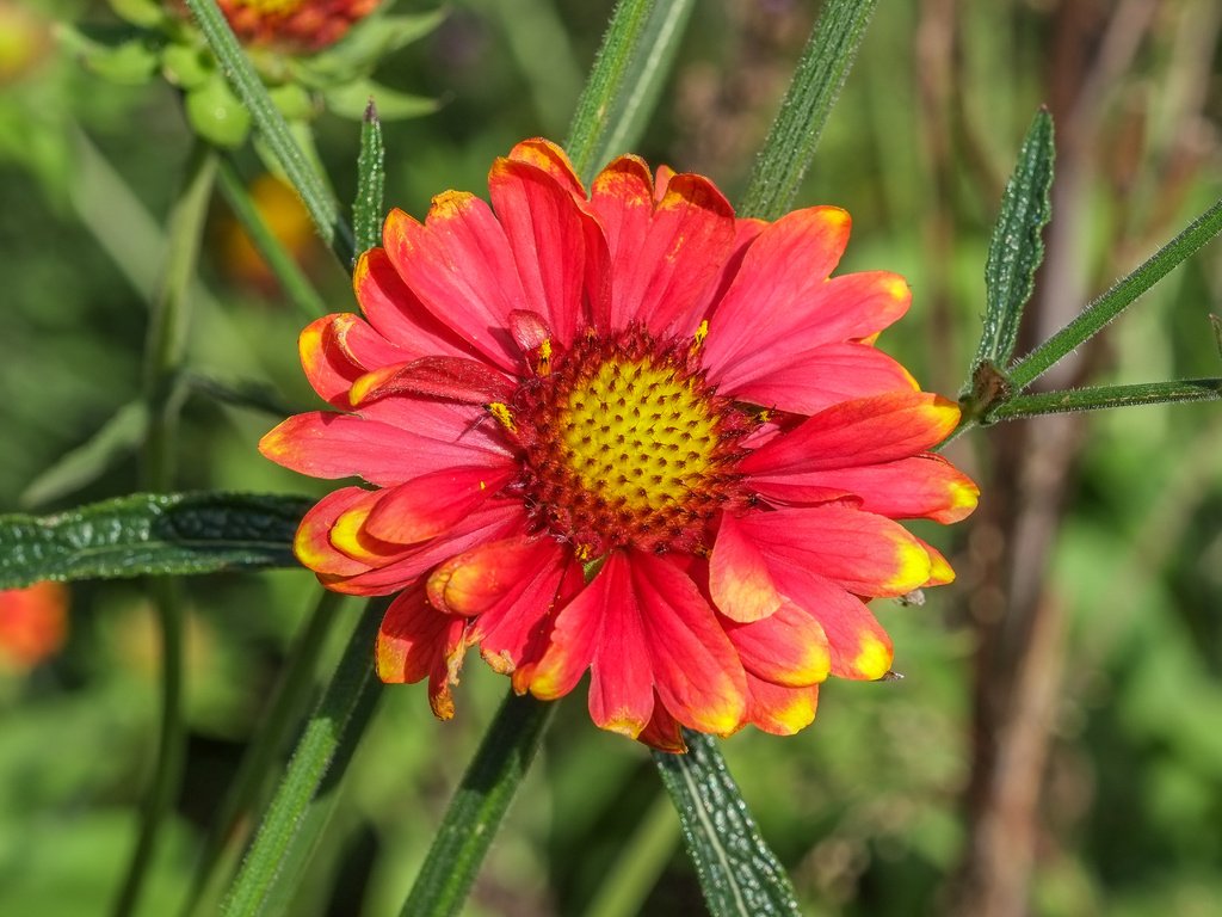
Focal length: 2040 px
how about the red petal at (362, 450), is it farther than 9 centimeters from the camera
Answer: Yes
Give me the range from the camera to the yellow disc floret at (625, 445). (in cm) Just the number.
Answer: 21.2
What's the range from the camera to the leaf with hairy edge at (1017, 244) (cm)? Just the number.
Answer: 20.4
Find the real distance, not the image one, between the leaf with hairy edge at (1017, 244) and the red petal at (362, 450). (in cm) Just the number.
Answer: 6.8
